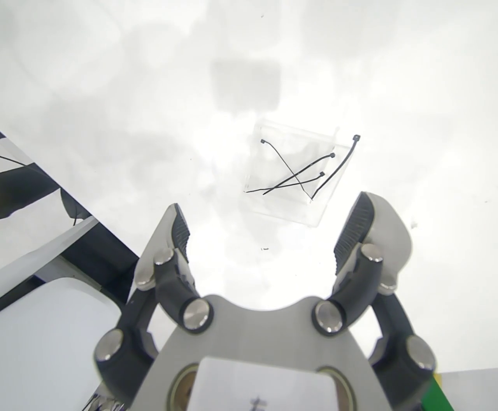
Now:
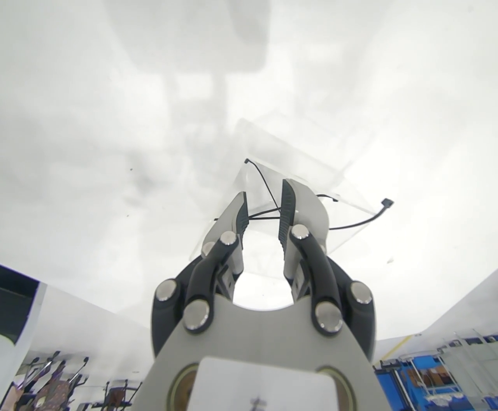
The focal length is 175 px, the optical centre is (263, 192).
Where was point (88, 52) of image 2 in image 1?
[180, 97]
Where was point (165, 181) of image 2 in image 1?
[216, 165]
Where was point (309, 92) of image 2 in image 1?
[293, 87]
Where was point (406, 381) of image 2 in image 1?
out of view
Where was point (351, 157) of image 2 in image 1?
[338, 124]
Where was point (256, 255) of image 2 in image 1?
[286, 227]
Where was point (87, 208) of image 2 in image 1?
[174, 192]
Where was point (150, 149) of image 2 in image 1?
[207, 144]
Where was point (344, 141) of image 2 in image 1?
[327, 113]
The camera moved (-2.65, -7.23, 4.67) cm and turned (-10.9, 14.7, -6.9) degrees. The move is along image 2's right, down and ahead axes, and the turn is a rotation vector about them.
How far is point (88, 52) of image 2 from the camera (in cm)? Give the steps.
Match in image 1: (180, 97)
Lens distortion: small
With the camera's turn undone = (180, 97) rotated by (10.9, -14.7, 6.9) degrees = (115, 7)
Parallax in y = 7 − 52 = -45 px
Pixels from centre = 7 − 192 = -185 px
Depth = (focal length × move down − pixels from centre × move ahead) ÷ parallax = (175 × (-7.23) − (-185) × 4.67) ÷ (-45) = (-1265.25 − (-863.95)) ÷ (-45) = -401.3 ÷ (-45) = 8.9 cm
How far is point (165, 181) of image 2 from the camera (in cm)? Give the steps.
Match in image 1: (216, 165)
Lens distortion: small
With the camera's turn undone = (216, 165) rotated by (10.9, -14.7, 6.9) degrees = (165, 115)
Parallax in y = 115 − 181 = -66 px
Pixels from centre = 115 − 192 = -77 px
Depth = (focal length × move down − pixels from centre × move ahead) ÷ parallax = (175 × (-7.23) − (-77) × 4.67) ÷ (-66) = (-1265.25 − (-359.59)) ÷ (-66) = -905.66 ÷ (-66) = 13.7 cm
